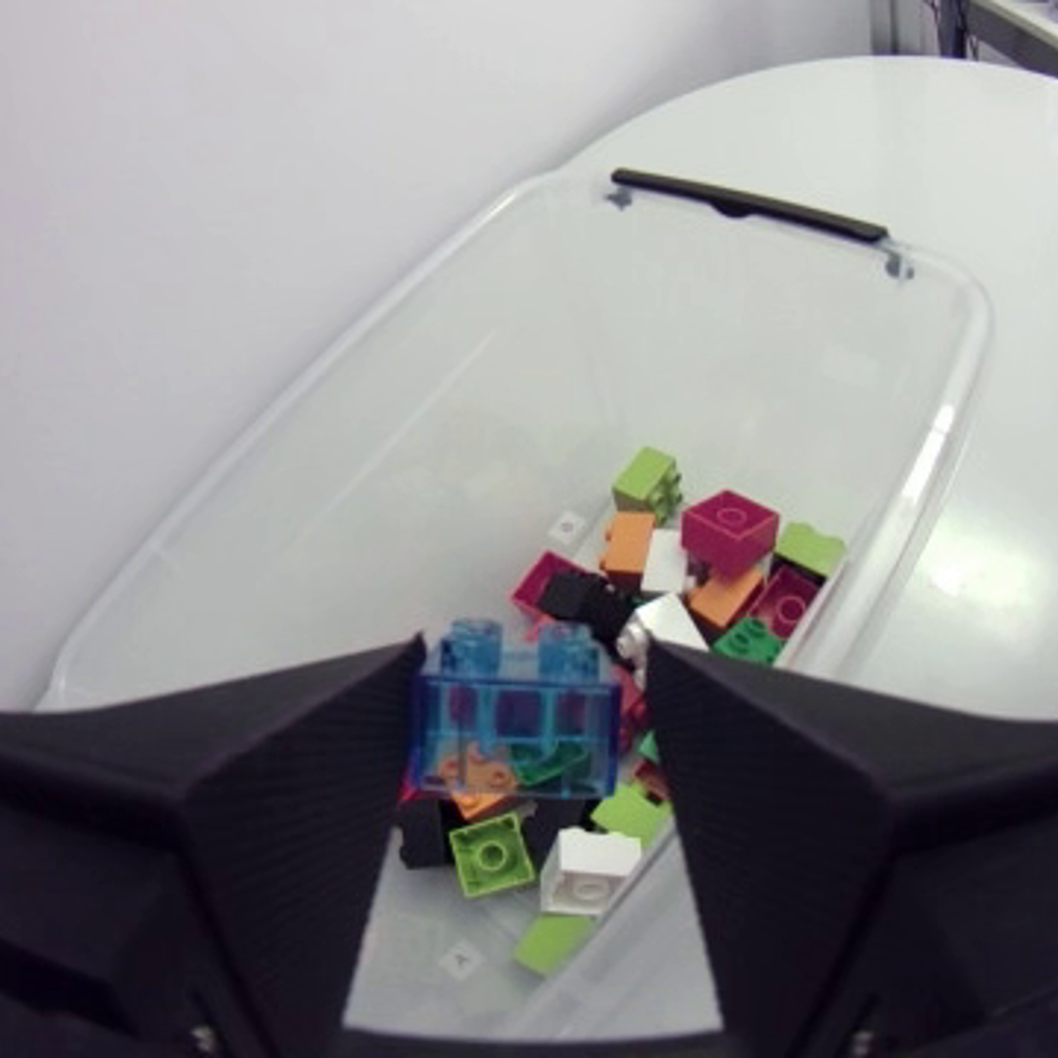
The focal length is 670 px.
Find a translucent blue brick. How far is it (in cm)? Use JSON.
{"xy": [509, 706], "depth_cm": 9.4}
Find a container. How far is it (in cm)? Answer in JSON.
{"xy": [360, 442], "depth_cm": 23.7}
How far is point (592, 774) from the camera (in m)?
0.09
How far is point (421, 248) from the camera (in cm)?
55.9
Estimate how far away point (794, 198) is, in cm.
48.5
